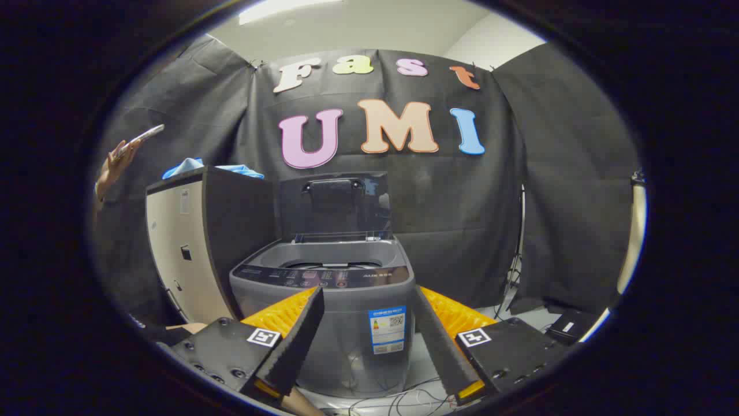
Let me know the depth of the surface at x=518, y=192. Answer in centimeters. 77.7 cm.
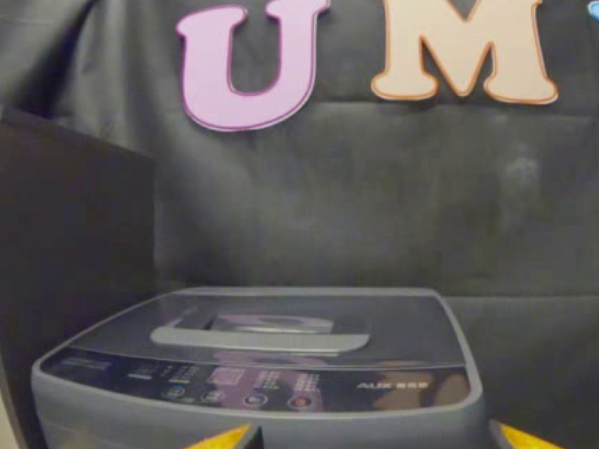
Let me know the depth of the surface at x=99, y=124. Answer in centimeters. 84.1 cm.
